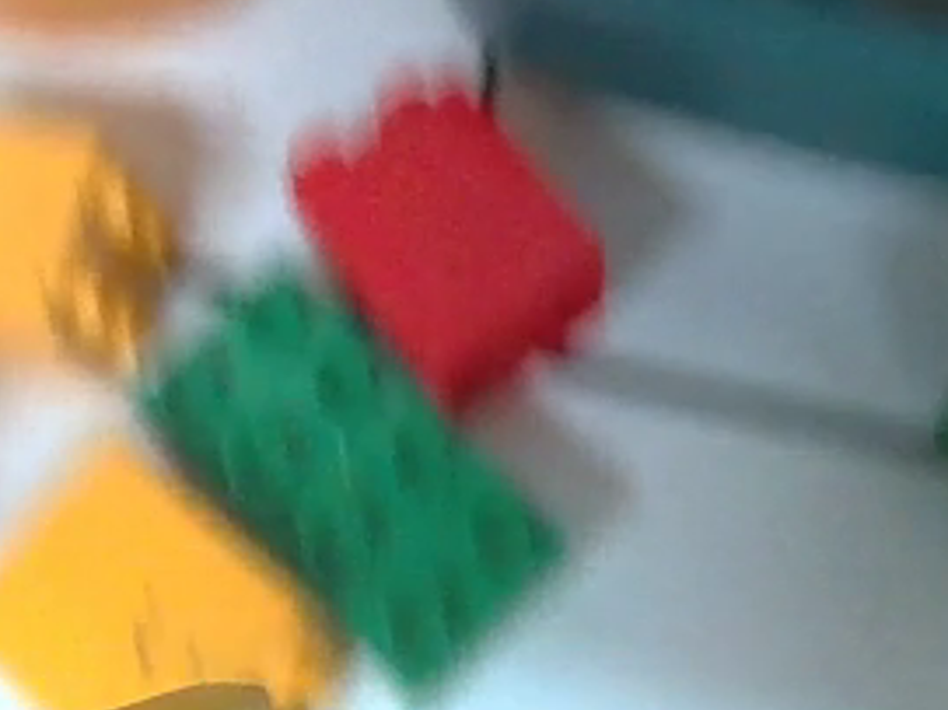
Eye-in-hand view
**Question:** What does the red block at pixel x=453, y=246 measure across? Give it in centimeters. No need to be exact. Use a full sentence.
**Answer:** The red block at pixel x=453, y=246 has a width of 4 centimeters.

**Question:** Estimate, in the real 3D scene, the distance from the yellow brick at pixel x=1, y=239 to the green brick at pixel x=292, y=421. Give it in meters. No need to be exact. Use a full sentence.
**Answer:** The straight-line distance between the yellow brick at pixel x=1, y=239 and the green brick at pixel x=292, y=421 is 0.05 meters.

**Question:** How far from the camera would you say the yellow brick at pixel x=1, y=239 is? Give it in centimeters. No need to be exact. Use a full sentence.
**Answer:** The yellow brick at pixel x=1, y=239 sits 20 centimeters from the camera.

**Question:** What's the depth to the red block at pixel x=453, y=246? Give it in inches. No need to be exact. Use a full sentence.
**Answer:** From the viewpoint of this photo, the red block at pixel x=453, y=246 is 8 inches away.

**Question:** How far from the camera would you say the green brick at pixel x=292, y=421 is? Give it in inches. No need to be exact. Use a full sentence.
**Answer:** Measured from the camera, the green brick at pixel x=292, y=421 is 8 inches away.

